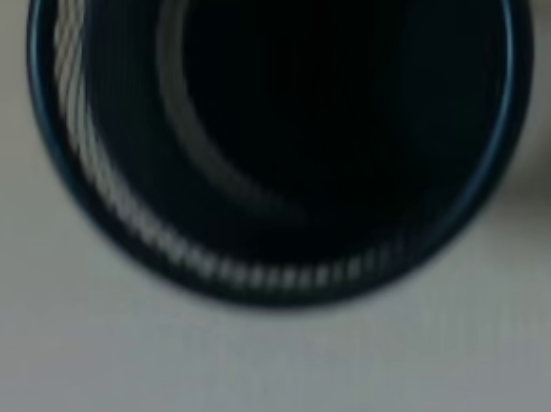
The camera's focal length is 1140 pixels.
Q1. What is the distance between the camera and the point at (42, 371), in centimeters?
A1. The point at (42, 371) is at a depth of 31.9 cm.

Q2. Please report the distance between the lens and the point at (2, 262). Measure in centimeters.
A2. The camera sees the point at (2, 262) at a depth of 31.6 cm.

Q3. What distance separates the point at (544, 130) from the camera, in centimeters?
A3. In camera coordinates, the point at (544, 130) has a depth of 28.5 cm.

Q4. What is the Euclidean distance between the point at (458, 149) and the point at (42, 371), in centimeters?
A4. Taking depth into account, the point at (458, 149) and the point at (42, 371) are 13.0 cm apart.

Q5. Depth reading at the point at (458, 149), in centimeters?
A5. Seen from the camera, the point at (458, 149) lies at a depth of 28.2 cm.

Q6. What's the z-distance of the point at (449, 120) from the camera, in centimeters?
A6. In camera coordinates, the point at (449, 120) has a depth of 28.2 cm.

Q7. The point at (29, 166) and the point at (544, 130): distance, in centimeters?
A7. The 3D distance between the point at (29, 166) and the point at (544, 130) comes to 13.7 cm.

